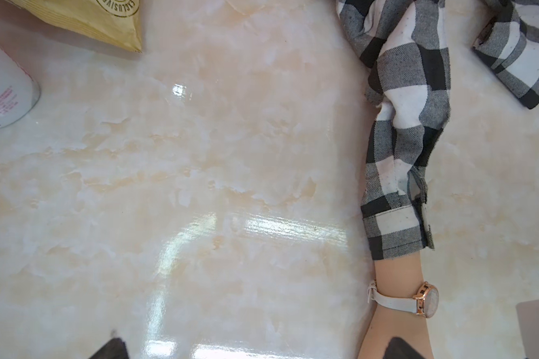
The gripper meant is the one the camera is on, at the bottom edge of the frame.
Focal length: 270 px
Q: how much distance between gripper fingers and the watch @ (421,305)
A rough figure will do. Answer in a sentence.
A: The distance from the fingertips to the watch @ (421,305) is 9in.
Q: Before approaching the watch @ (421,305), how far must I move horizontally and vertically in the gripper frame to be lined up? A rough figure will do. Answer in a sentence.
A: The in-plane displacement from the gripper axis to the watch @ (421,305) amounts to 6in right and 4in down.
